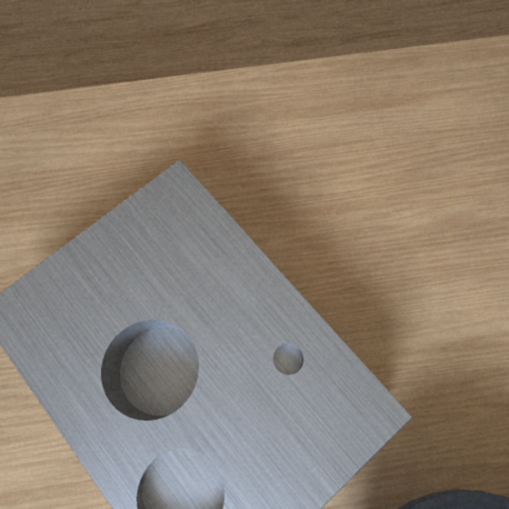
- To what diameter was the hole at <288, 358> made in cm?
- 1.6 centimetres
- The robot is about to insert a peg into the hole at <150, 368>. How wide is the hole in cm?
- 5.0 centimetres
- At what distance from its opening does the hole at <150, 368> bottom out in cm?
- 3.3 centimetres
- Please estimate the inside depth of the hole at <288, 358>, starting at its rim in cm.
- 1.0 centimetres
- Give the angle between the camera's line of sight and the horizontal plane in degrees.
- 74°
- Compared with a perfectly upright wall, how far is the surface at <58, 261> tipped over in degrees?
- 90°
